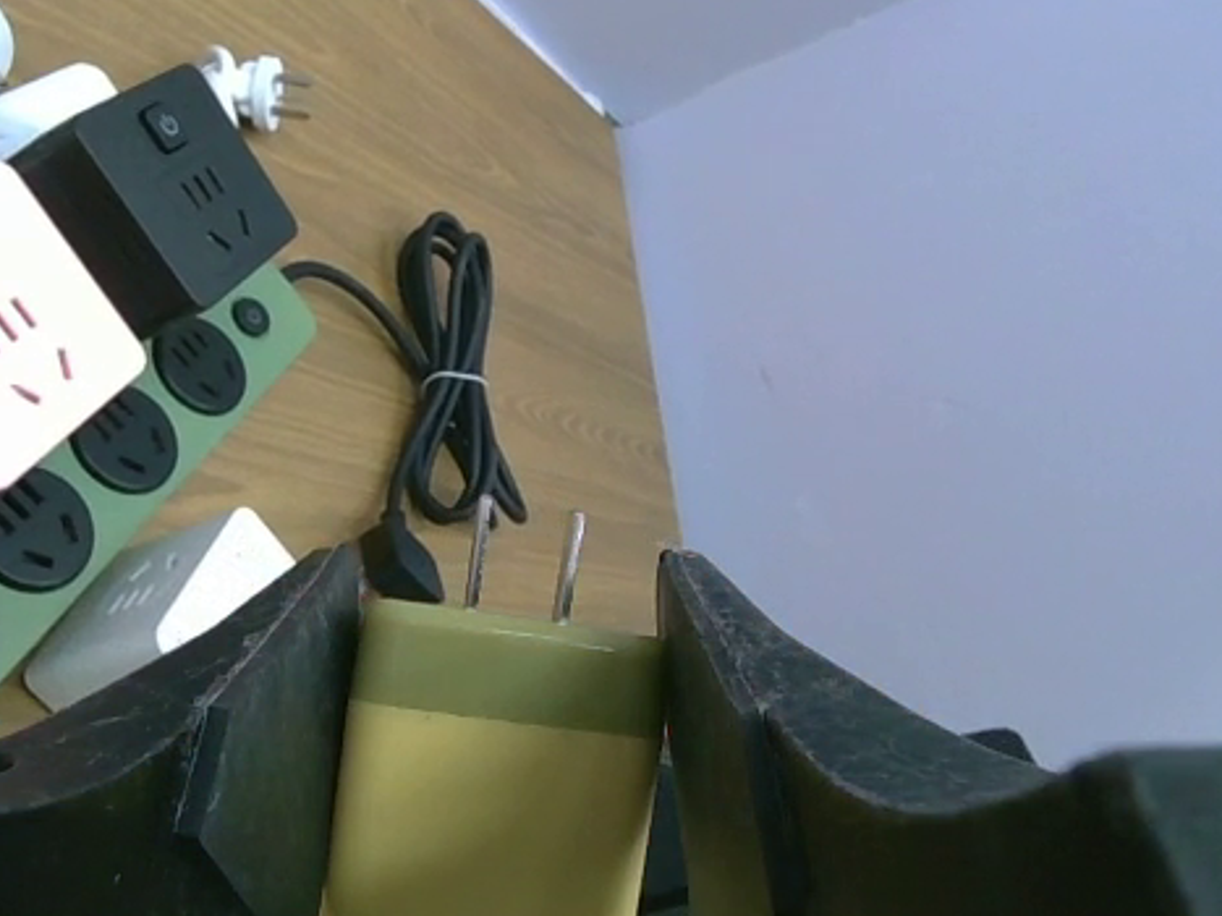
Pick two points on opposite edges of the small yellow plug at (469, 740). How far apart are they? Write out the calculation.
Physical size ≈ 3.9 cm
Endpoints: (346, 727), (656, 761)
Size in pixels = √((656 − 346)² + (761 − 727)²) = 312 px
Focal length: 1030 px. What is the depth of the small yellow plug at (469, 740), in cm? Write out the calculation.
Distance from the camera = focal length × physical size / size in pixels = 1030 × 3.9 / 312 = 12.9 cm
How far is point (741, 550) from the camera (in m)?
0.766
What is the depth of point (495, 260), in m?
0.620
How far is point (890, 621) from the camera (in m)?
0.706
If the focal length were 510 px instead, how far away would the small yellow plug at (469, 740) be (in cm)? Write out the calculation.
Distance from the camera = focal length × physical size / size in pixels = 510 × 3.9 / 312 = 6.4 cm
